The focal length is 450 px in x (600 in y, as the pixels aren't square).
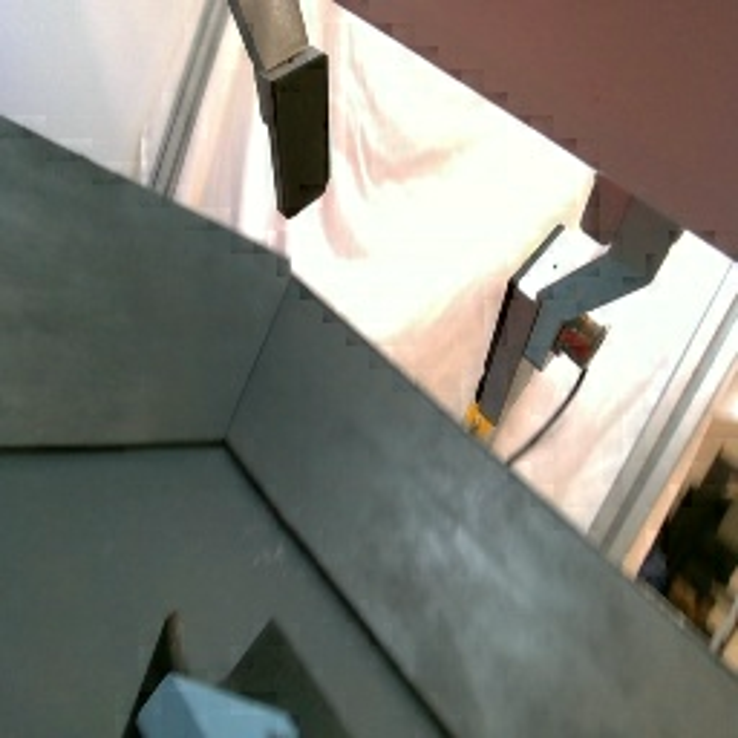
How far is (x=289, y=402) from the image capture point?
0.546 m

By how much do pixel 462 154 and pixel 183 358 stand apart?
18.49 inches

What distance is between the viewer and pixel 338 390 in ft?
1.809

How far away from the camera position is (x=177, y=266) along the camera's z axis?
1.620 ft

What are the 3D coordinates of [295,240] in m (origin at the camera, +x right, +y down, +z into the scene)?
(-0.115, -0.175, 0.805)

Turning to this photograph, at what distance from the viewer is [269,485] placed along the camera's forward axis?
49.1 centimetres

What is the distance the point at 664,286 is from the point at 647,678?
0.321 metres

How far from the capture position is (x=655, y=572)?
3.028ft

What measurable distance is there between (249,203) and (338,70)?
0.241 meters

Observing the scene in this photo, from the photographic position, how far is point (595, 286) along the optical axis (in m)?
0.095

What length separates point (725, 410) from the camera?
479 mm

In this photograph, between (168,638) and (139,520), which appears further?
(139,520)

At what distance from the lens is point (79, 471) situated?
37.6cm

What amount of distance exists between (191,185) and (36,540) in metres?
0.716

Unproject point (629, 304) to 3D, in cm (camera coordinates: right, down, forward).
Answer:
(32.2, -6.1, 53.5)

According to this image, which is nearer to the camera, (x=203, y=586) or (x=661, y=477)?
(x=203, y=586)

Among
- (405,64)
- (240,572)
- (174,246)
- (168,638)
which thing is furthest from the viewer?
(405,64)

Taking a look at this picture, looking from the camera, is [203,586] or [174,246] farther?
[174,246]

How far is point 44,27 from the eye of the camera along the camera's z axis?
78.0 cm

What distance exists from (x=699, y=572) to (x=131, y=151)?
13.632 feet

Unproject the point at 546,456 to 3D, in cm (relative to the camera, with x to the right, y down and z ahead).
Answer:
(23.4, 8.0, 56.6)

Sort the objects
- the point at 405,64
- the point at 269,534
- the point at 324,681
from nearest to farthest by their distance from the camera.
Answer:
1. the point at 324,681
2. the point at 269,534
3. the point at 405,64

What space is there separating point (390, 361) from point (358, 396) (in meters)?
0.058
